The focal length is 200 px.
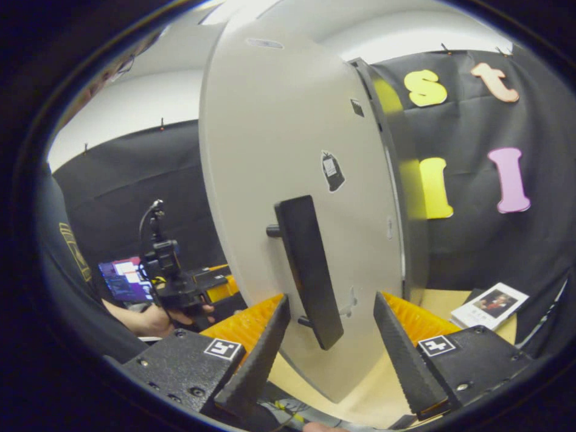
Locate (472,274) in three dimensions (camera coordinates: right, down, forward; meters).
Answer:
(0.800, 0.299, 0.540)

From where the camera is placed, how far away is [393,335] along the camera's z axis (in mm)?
79

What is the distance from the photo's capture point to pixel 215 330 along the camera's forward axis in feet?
0.288

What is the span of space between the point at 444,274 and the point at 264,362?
0.962 metres

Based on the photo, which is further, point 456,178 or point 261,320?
point 456,178

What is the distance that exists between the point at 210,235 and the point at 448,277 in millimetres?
1318

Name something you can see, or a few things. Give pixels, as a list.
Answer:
- cabinet door (300, 181)

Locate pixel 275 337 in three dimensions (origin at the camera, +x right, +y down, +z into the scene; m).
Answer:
(-0.012, 0.085, 0.100)

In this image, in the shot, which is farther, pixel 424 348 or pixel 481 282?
pixel 481 282

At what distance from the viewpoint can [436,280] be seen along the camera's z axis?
696mm

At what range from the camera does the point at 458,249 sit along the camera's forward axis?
0.592m

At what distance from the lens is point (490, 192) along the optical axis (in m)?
0.430

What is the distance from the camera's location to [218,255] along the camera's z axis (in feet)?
3.723

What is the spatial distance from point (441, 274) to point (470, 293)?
0.789ft

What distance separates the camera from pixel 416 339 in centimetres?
6.3

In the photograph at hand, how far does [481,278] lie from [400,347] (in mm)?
931

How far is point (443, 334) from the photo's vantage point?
58 mm

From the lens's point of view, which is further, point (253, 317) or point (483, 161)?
point (483, 161)
